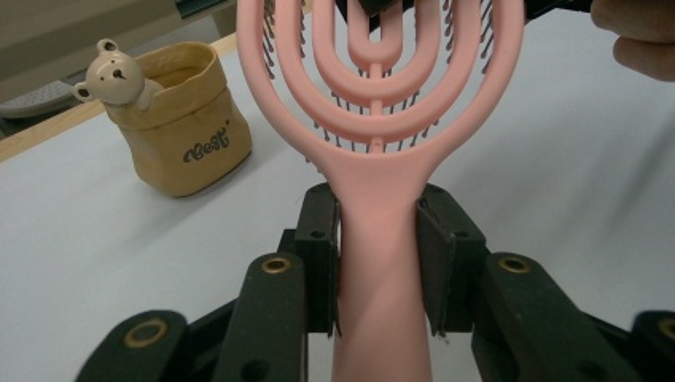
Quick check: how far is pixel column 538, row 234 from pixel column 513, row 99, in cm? ~13.1 centimetres
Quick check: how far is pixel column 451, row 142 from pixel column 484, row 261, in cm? ~2.9 centimetres
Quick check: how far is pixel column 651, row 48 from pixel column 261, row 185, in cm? ~21.8 centimetres
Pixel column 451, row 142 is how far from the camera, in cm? Somewhere near 8.1 centimetres.
